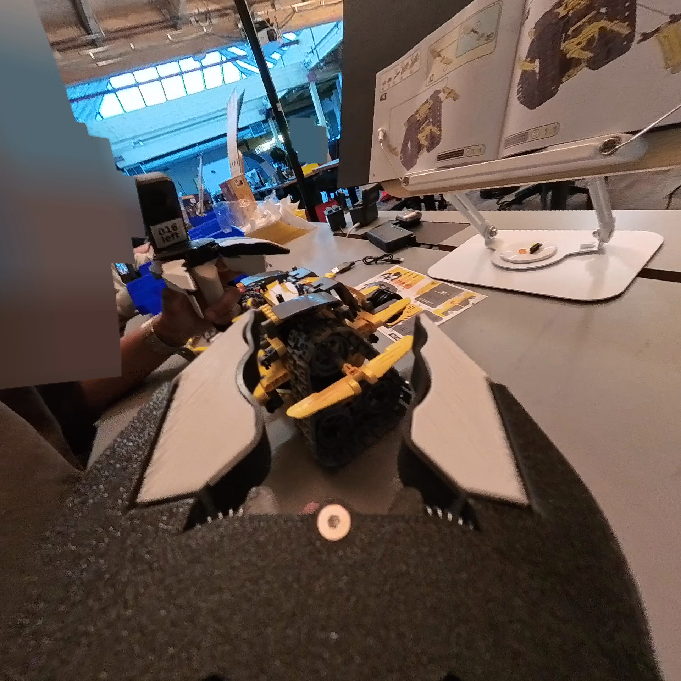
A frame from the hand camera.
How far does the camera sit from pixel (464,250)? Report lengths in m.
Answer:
0.458 m.
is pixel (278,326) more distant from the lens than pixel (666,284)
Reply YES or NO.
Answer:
NO.
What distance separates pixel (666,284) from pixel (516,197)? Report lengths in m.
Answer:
2.473 m.
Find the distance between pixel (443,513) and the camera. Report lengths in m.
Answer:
0.069 m.
